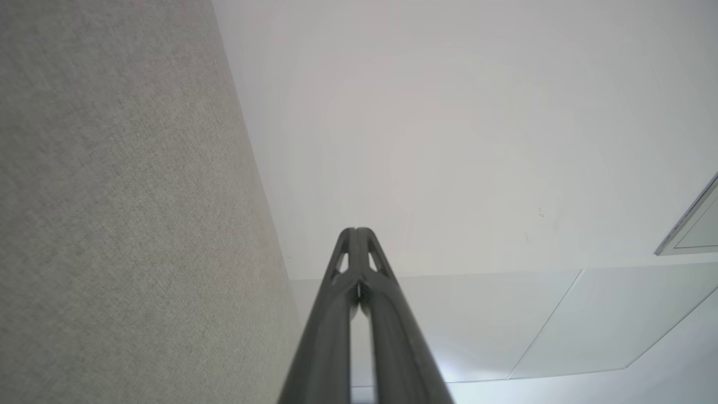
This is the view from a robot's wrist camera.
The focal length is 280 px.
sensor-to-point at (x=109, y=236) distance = 152 mm
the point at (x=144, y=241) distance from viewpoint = 175 mm
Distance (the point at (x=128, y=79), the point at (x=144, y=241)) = 103 mm
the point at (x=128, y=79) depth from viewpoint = 166 mm
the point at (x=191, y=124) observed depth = 227 mm
